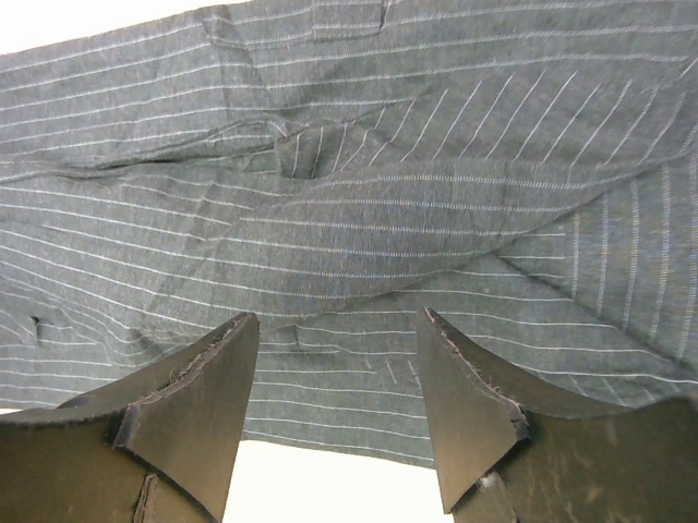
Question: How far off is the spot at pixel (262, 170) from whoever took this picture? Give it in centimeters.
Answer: About 25 centimeters

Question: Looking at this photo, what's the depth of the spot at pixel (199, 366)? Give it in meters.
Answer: About 0.10 meters

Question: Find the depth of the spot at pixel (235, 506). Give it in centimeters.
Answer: About 30 centimeters

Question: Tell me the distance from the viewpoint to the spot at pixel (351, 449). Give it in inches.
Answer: About 10 inches

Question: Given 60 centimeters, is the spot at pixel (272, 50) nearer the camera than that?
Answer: Yes

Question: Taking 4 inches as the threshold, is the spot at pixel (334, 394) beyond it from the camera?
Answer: Yes

